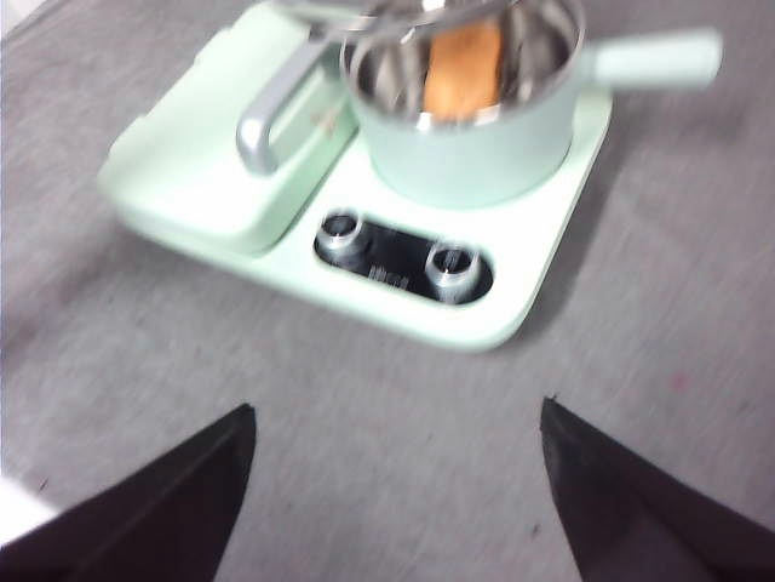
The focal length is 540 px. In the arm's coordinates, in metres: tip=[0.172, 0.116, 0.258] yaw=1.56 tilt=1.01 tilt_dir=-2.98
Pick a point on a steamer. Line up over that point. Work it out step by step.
Steamer: pixel (466, 158)
Spot straight below the gripper: (500, 578)
Offset right in the image ~ 0.012 m, ignoring height (the point only appears left of the landing spot because of the viewpoint)
Offset up in the image ~ 0.217 m
Image right, in the arm's axes = (cos(yaw), sin(yaw)) = (cos(1.56), sin(1.56)) = (0.011, 1.000)
Image up, in the arm's axes = (-sin(yaw), cos(yaw)) = (-1.000, 0.011)
Move = offset right * image right + offset up * image up = 0.012 * (0.011, 1.000) + 0.217 * (-1.000, 0.011) = (-0.217, 0.014) m
Target = tip + move = (0.172, 0.116) + (-0.217, 0.014) = (-0.045, 0.130) m
Distance to move = sqrt((-0.217)**2 + 0.014**2) = 0.217 m
Already lined up (within 0.02 m)? 0.217 >= 0.02, so no
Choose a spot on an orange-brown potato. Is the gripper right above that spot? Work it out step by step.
Orange-brown potato: pixel (464, 67)
Spot straight below the gripper: (500, 578)
Offset right in the image ~ 0.017 m, ignoring height (the point only appears left of the landing spot because of the viewpoint)
Offset up in the image ~ 0.267 m
Image right, in the arm's axes = (cos(yaw), sin(yaw)) = (cos(1.56), sin(1.56)) = (0.011, 1.000)
Image up, in the arm's axes = (-sin(yaw), cos(yaw)) = (-1.000, 0.011)
Move = offset right * image right + offset up * image up = 0.017 * (0.011, 1.000) + 0.267 * (-1.000, 0.011) = (-0.267, 0.020) m
Target = tip + move = (0.172, 0.116) + (-0.267, 0.020) = (-0.095, 0.136) m
Distance to move = sqrt((-0.267)**2 + 0.020**2) = 0.268 m
Lined up (within 0.02 m)? 0.268 >= 0.02, so no
